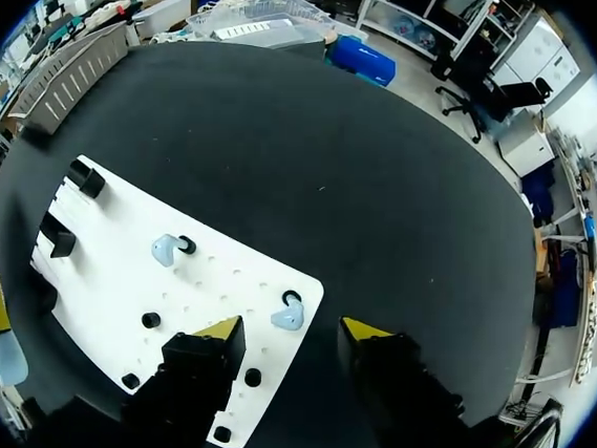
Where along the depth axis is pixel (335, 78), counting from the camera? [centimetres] 23.9 cm from the camera.
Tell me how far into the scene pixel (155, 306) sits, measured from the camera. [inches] Looks like 4.9 in.
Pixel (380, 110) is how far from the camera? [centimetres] Roughly 23.0 cm from the viewpoint.
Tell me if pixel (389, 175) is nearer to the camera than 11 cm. no
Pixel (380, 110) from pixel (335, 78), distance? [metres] Looks like 0.073 m.
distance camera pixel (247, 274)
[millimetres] 143 mm.
